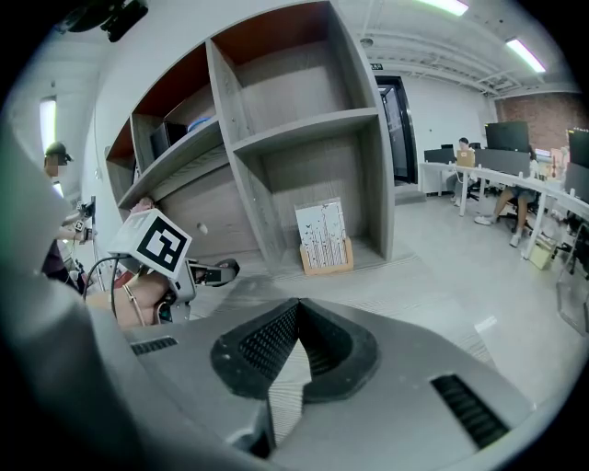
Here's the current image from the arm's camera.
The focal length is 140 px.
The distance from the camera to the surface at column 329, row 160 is 31.4 cm.
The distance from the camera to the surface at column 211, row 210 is 41.7 cm.
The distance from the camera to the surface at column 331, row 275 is 27.0 cm.
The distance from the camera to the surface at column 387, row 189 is 20.6 cm.
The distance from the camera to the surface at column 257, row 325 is 6.6 cm.
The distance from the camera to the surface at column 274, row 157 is 32.7 cm.
